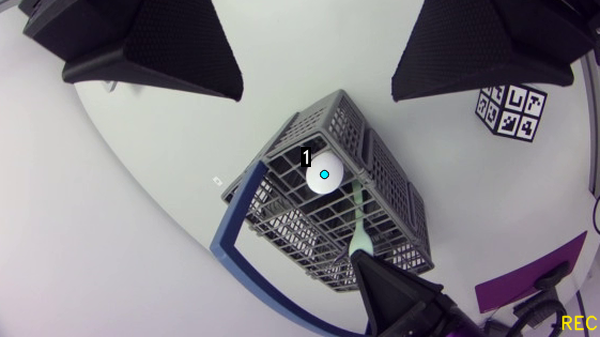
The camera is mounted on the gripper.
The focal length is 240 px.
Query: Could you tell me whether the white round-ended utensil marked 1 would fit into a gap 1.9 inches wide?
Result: yes
